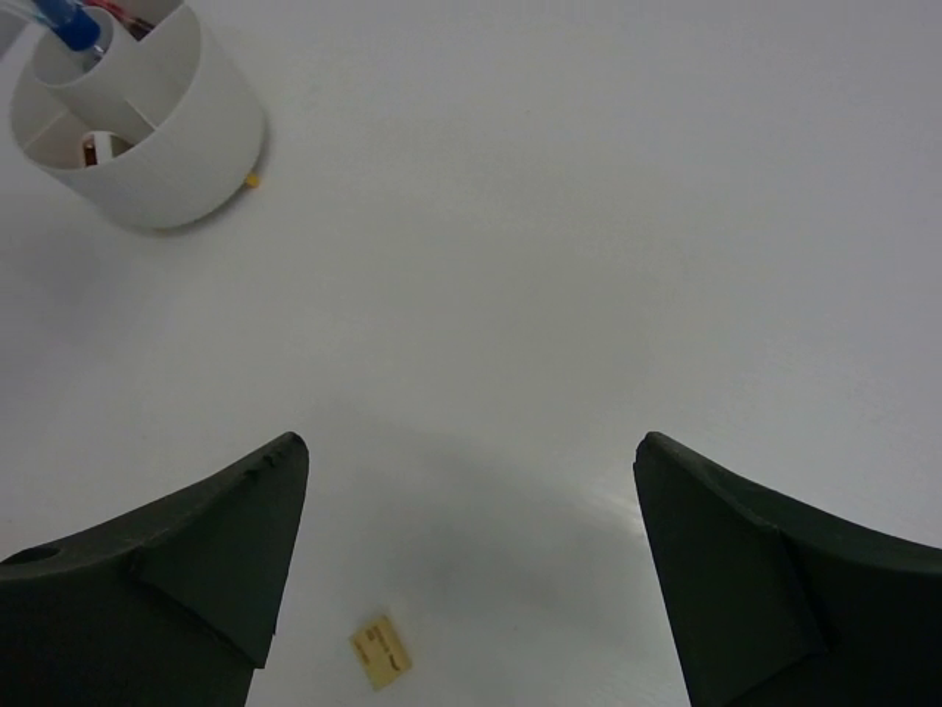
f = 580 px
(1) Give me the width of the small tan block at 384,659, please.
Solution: approximately 2.4 centimeters
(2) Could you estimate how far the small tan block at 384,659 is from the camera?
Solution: approximately 31.1 centimeters
